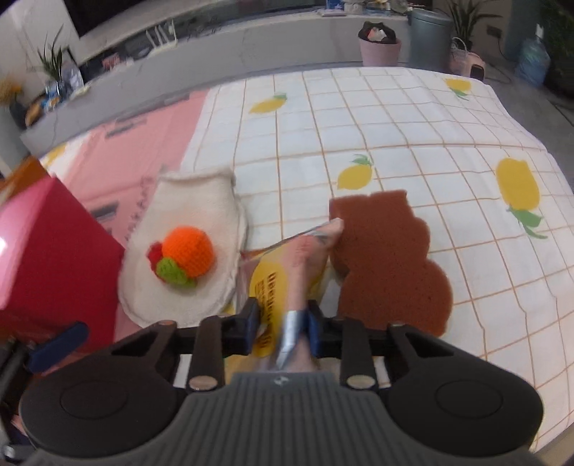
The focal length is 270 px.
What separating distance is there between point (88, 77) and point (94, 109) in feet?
1.146

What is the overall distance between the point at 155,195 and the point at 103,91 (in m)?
1.688

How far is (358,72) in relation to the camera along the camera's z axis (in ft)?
1.181

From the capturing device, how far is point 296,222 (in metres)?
0.224

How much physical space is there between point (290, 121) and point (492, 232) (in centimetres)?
25.5

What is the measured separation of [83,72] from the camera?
1.257 metres

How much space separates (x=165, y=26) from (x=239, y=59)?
570mm

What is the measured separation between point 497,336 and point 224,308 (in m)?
0.208

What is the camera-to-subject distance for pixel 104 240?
20.9cm

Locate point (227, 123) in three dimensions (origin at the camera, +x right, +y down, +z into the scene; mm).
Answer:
(-73, -156, 327)

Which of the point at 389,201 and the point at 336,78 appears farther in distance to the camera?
the point at 336,78

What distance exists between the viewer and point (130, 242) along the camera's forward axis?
0.239 m

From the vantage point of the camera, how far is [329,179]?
0.245m

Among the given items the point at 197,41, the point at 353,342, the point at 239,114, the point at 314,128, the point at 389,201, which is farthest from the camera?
the point at 197,41

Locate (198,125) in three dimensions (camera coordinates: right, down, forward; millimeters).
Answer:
(-117, -162, 339)

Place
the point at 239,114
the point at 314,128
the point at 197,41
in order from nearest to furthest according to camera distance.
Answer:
1. the point at 314,128
2. the point at 239,114
3. the point at 197,41

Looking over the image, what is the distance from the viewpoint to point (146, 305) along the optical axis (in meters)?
0.191

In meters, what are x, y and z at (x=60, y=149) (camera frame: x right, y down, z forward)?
(-0.506, -0.209, 0.428)

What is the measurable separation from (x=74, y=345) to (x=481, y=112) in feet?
1.723

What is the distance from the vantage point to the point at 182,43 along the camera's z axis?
1122mm

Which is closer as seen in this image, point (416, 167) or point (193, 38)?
point (416, 167)

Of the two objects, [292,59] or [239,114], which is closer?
[239,114]

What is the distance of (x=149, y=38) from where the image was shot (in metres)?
1.167
